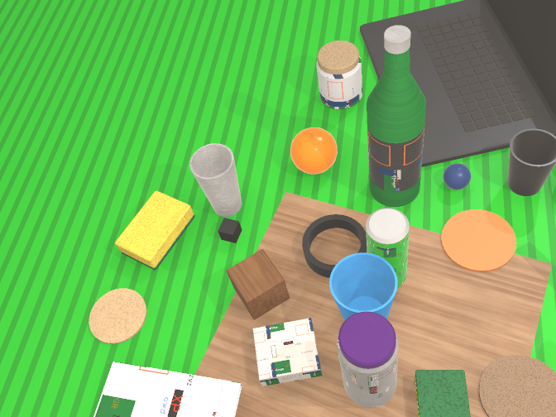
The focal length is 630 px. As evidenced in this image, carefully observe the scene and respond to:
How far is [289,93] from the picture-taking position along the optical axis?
1.115 m

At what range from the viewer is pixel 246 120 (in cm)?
109.3

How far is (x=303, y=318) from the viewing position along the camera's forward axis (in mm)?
869

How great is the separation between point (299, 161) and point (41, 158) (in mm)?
482

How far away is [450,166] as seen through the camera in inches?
36.76

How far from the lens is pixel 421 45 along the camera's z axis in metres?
1.116

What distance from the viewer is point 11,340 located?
915mm

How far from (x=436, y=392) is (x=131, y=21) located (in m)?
0.953

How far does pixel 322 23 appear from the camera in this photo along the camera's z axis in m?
1.205

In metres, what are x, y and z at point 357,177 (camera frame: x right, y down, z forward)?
(0.126, -0.049, 0.991)

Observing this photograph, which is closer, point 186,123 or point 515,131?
point 515,131

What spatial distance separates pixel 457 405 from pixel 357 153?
16.83 inches

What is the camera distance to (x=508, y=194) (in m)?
0.934

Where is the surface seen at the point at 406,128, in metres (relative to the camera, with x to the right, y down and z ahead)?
(0.164, -0.102, 0.805)

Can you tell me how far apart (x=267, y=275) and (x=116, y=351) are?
0.245m

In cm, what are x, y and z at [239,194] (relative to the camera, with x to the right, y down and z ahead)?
(-6.0, -2.1, 96.6)

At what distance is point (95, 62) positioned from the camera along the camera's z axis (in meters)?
1.240

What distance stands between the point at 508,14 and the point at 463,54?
0.099 meters

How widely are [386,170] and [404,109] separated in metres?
0.118
